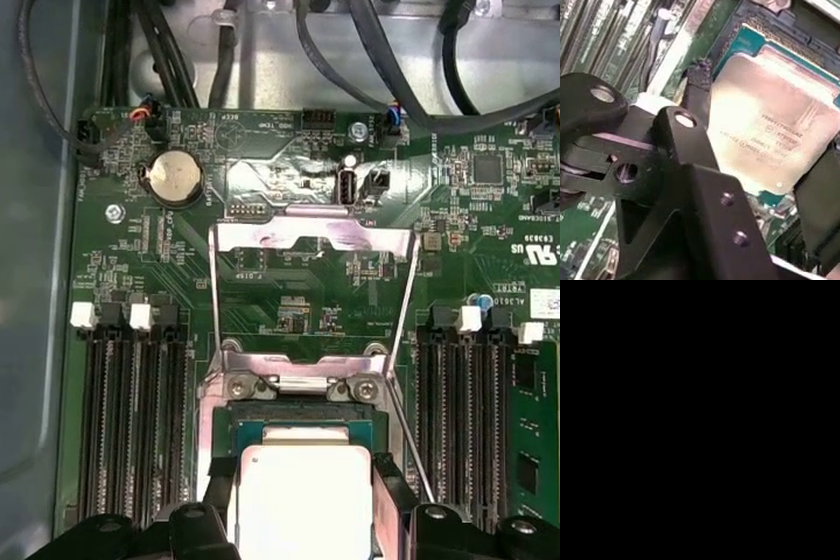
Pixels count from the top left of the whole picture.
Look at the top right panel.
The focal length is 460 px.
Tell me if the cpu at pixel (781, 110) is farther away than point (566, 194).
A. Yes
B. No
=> A. Yes
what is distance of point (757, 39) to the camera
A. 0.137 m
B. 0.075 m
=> A. 0.137 m
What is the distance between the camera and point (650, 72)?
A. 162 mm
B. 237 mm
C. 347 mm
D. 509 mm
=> A. 162 mm
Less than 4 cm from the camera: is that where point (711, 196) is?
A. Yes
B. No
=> B. No
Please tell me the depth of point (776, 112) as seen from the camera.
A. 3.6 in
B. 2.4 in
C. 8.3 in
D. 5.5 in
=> D. 5.5 in
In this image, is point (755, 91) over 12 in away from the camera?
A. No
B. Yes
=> A. No
